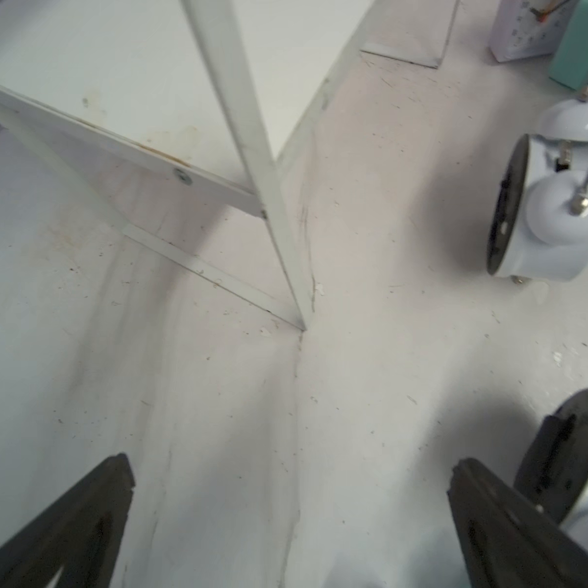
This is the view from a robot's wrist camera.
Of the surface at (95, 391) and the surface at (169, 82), the surface at (95, 391) is lower.
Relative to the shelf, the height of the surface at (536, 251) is 6 cm.
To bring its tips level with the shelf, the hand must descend 15 cm.
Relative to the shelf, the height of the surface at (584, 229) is 9 cm.
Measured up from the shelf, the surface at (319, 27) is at 16 cm.
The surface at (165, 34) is 16 cm above the shelf.
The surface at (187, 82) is 16 cm above the shelf.
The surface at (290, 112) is 16 cm above the shelf.
